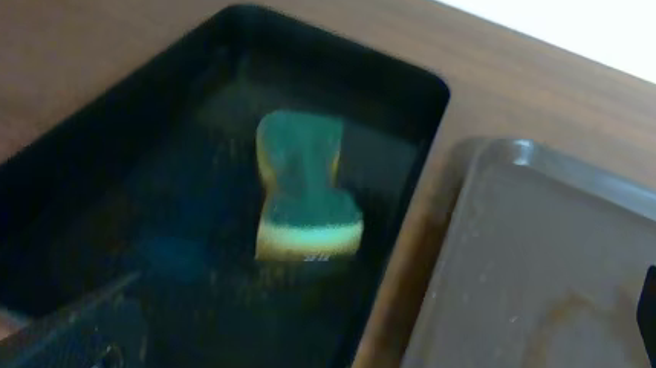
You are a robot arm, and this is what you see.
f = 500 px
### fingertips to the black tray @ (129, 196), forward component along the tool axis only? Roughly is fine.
16 cm

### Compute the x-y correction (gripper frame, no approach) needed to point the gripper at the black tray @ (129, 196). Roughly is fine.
Left 15 cm / down 9 cm

